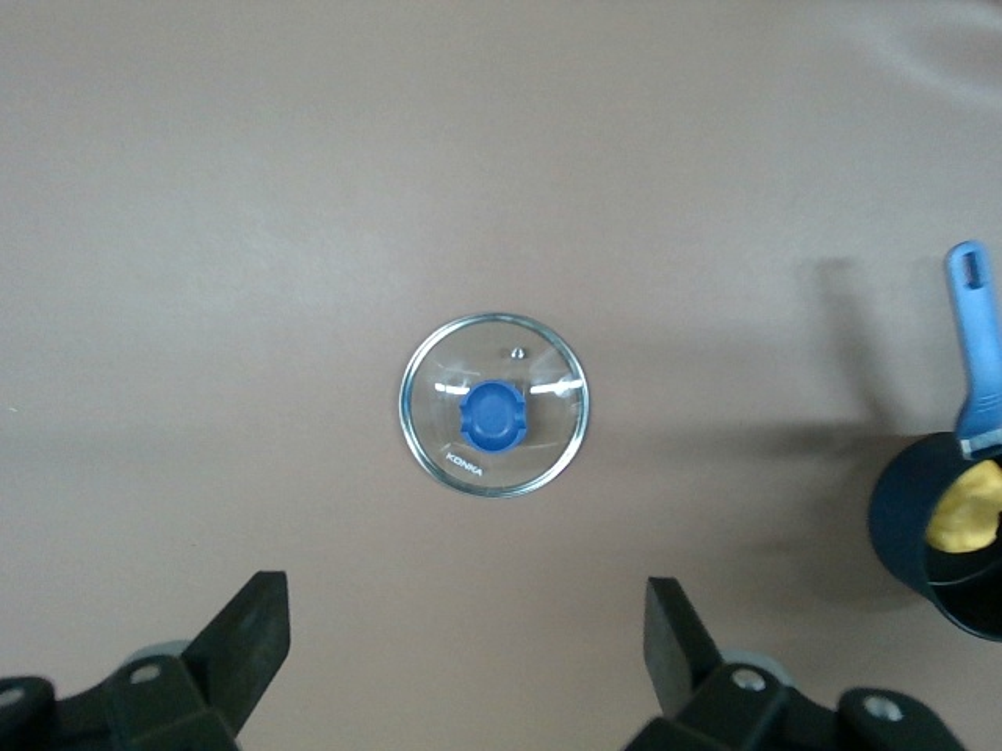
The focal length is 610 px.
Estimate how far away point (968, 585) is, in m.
0.58
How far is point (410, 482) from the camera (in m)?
0.57
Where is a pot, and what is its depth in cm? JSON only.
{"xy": [899, 517], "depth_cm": 53.1}
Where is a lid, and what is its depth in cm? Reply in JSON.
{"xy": [497, 406], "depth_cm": 50.4}
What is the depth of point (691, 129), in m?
0.54
